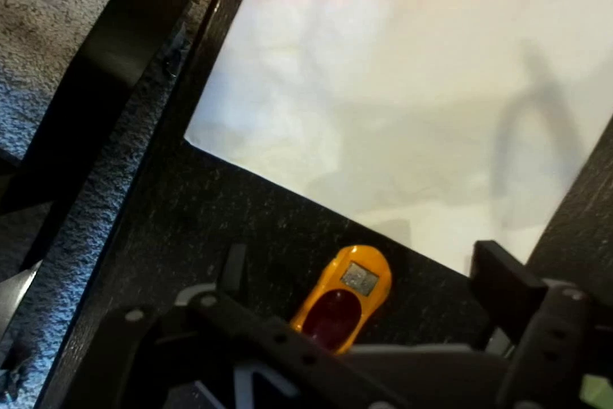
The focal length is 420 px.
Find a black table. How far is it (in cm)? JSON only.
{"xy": [189, 221], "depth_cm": 19.3}
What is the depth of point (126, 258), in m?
0.196
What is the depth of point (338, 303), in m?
0.182
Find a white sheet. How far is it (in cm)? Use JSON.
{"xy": [400, 142], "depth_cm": 18.5}
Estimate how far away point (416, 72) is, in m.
0.180
